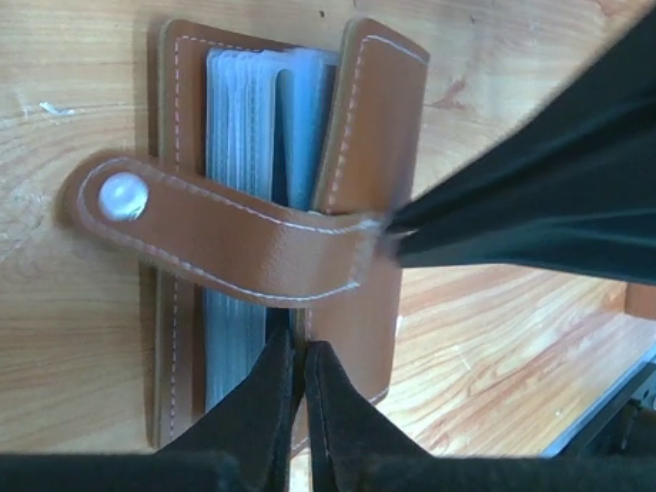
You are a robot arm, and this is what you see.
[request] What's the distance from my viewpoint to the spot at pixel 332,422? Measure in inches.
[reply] 3.6 in
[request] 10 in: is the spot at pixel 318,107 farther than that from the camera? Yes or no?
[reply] No
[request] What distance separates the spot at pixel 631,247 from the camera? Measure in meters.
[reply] 0.157 m
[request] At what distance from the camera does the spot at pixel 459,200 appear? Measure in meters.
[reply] 0.150 m
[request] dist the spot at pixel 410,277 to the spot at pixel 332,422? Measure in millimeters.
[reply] 142 mm
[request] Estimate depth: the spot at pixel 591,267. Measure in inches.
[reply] 6.4 in
